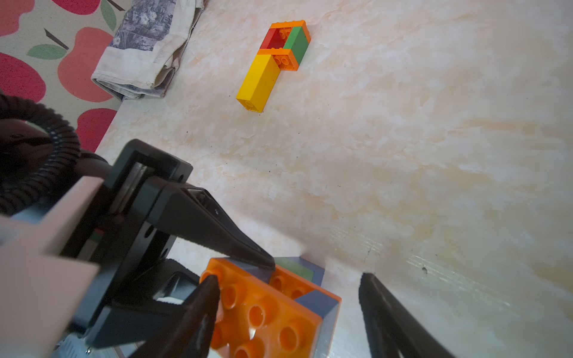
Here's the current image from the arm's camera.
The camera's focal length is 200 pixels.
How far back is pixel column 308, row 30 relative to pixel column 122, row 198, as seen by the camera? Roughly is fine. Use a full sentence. Measured from the camera, pixel column 308, row 30 sits behind pixel column 122, row 198 by 0.21 m.
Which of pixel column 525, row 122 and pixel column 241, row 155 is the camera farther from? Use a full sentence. Of the pair pixel column 525, row 122 and pixel column 241, row 155, the one farther out is pixel column 241, row 155.
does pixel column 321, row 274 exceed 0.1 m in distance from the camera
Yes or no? Yes
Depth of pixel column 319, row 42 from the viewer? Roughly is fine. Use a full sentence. From the lens, pixel column 319, row 42 is about 0.32 m away.
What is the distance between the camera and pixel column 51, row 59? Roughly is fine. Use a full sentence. The depth at pixel column 51, row 59 is 0.48 m.
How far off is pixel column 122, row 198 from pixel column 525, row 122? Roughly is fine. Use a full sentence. From pixel column 525, row 122 to pixel column 122, row 198 it is 0.31 m.
